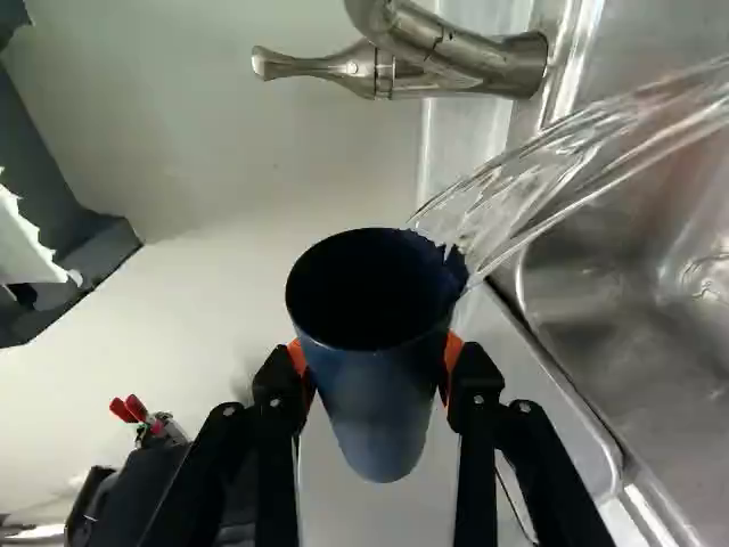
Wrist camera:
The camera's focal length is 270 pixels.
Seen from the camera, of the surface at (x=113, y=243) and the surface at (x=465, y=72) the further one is the surface at (x=113, y=243).
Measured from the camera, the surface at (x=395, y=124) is 37.5 cm away.
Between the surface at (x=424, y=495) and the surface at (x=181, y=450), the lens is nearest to the surface at (x=424, y=495).
